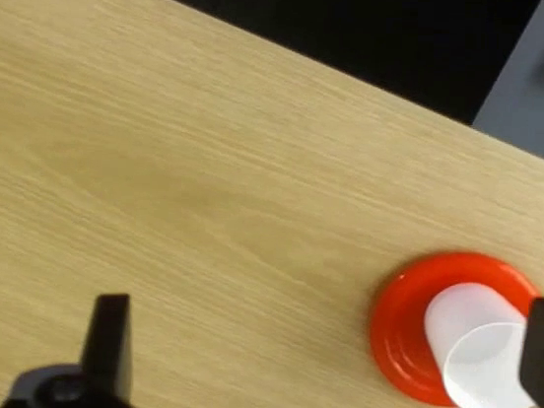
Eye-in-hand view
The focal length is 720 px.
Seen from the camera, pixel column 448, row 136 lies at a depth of 563 mm.
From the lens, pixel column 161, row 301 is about 596 mm away.
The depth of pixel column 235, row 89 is 550 mm.
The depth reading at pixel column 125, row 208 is 574 mm.
